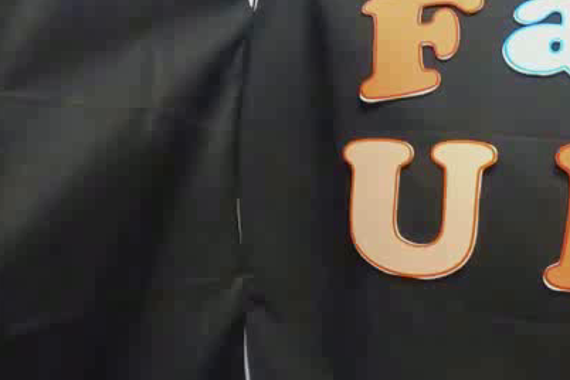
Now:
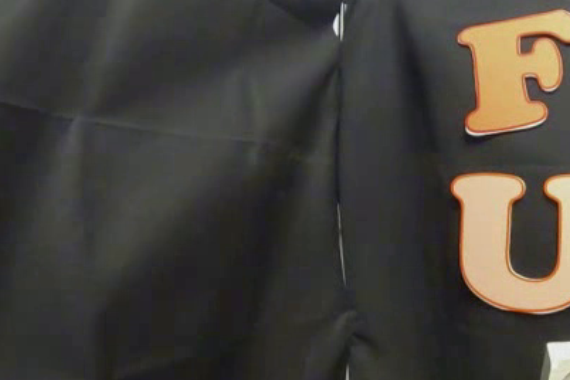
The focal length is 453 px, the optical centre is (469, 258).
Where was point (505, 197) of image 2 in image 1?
[394, 163]
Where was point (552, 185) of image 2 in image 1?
[439, 150]
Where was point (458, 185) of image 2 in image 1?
[350, 150]
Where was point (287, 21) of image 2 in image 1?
out of view
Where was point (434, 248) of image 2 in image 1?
[329, 213]
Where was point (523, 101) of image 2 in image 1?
[418, 69]
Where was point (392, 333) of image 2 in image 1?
[285, 298]
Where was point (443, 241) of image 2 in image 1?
[336, 206]
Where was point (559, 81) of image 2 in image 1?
[455, 49]
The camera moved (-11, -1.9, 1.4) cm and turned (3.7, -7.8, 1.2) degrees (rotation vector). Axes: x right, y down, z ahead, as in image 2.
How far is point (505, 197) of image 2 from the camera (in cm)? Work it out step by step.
In image 1: (394, 163)
Lens distortion: too large to triangulate
Depth by eye ≈ 91.9 cm
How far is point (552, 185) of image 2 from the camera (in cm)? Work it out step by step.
In image 1: (439, 150)
Lens distortion: too large to triangulate
Depth by eye ≈ 88.0 cm
